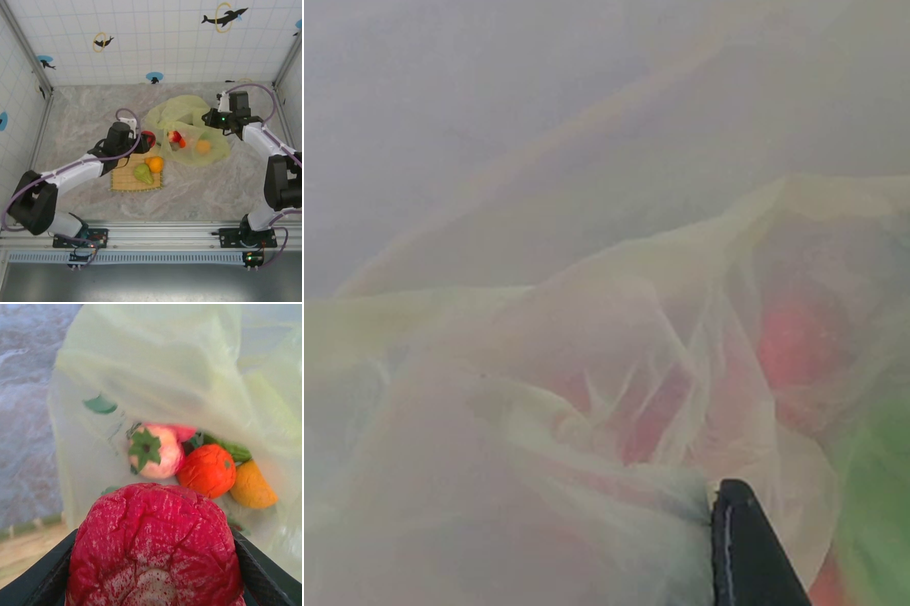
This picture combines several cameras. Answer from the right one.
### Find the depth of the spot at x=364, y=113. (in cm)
35.4 centimeters

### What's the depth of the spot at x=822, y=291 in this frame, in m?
0.247 meters

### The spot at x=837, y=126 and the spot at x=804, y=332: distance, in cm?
7.4 centimeters

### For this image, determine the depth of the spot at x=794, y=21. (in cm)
27.8 centimeters

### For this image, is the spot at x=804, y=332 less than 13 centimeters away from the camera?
nope

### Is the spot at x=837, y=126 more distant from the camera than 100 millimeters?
yep

